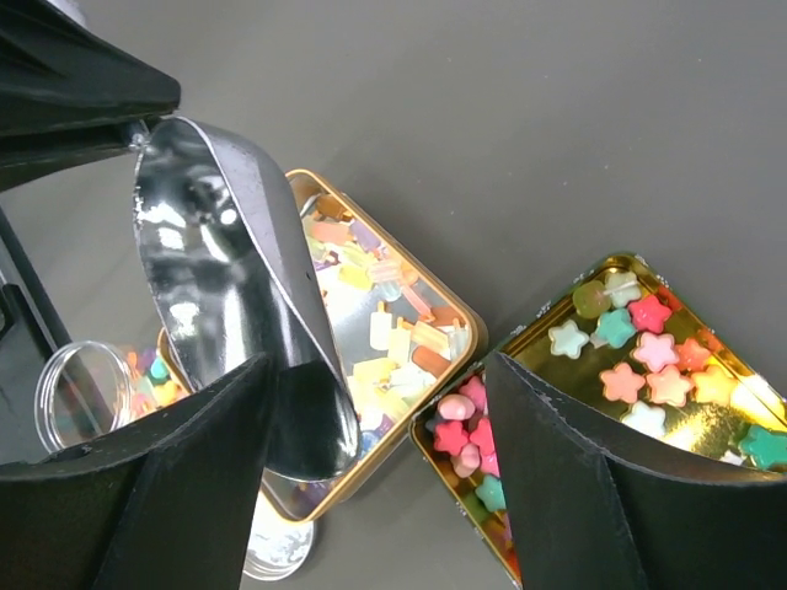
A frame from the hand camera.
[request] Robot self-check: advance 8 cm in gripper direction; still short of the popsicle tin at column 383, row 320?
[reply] yes
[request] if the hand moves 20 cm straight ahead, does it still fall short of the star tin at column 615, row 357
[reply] no
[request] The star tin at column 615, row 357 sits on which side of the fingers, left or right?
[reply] right
